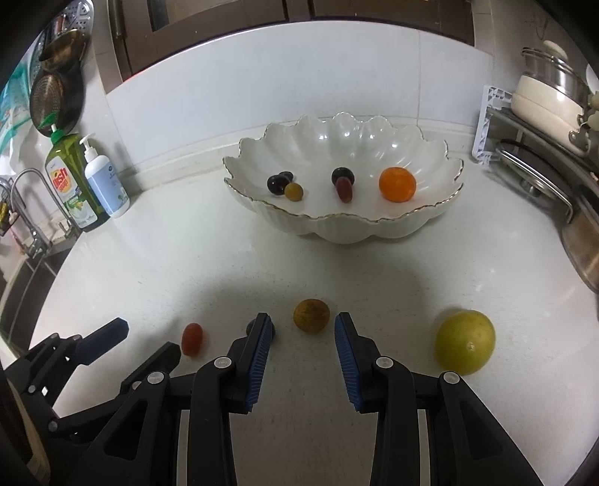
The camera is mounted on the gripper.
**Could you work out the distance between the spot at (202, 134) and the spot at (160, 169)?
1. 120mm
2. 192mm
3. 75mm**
1.

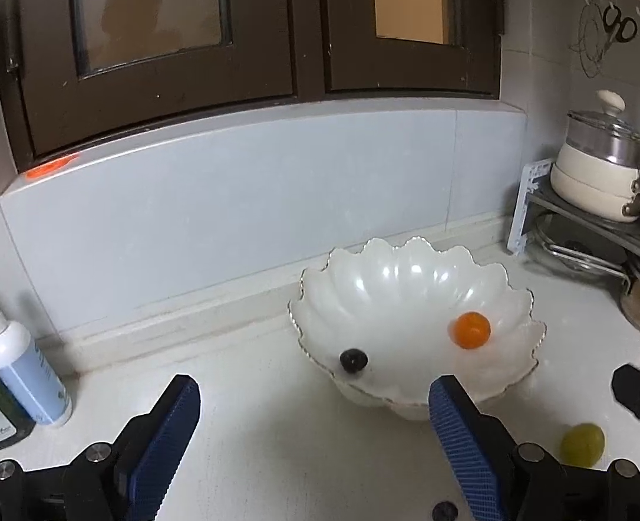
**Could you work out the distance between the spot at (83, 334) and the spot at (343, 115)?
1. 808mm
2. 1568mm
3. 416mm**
3.

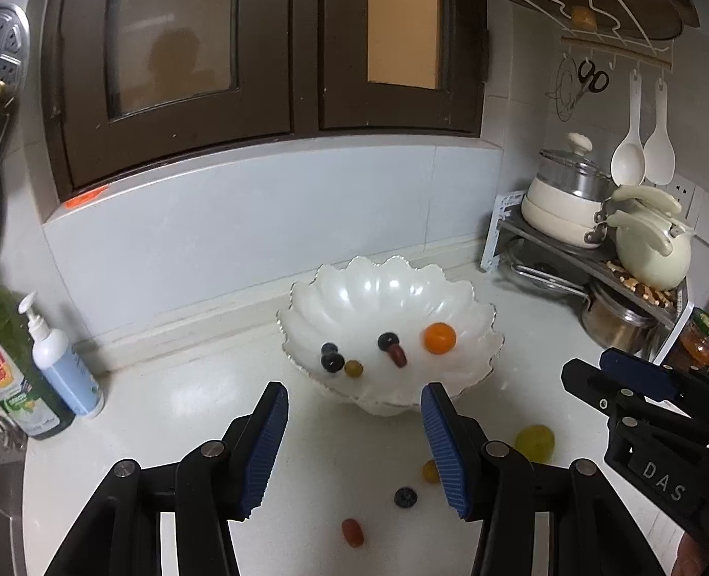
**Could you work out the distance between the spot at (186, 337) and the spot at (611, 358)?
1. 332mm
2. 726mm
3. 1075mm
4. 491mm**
4.

